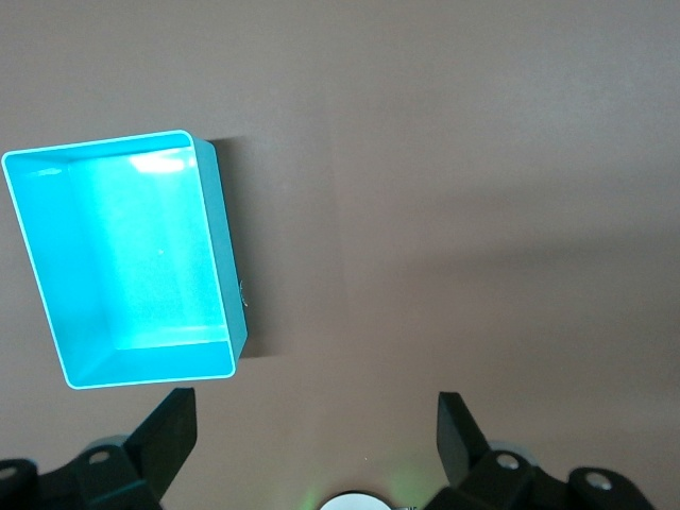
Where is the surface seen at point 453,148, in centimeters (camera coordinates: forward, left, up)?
(56.9, -15.2, 15.4)

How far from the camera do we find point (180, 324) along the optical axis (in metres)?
0.646

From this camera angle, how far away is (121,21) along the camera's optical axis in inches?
21.59

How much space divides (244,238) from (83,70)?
318mm

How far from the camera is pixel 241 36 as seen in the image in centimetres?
54.7

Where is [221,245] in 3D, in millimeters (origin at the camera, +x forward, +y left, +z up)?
(567, 168, 19)

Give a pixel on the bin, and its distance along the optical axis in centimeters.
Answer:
(228, 266), 58.8 centimeters

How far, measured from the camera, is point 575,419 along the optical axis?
2.154 ft

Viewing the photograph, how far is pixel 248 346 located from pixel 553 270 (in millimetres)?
477

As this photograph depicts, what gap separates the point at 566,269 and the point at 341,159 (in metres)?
0.366

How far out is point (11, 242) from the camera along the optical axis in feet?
2.051

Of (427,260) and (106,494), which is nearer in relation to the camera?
(106,494)

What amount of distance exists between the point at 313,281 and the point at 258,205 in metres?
0.138

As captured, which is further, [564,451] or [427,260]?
[564,451]

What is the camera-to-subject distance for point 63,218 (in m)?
0.578

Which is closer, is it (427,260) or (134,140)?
(134,140)

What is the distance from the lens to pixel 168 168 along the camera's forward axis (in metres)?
0.589

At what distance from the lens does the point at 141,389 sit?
2.212 feet
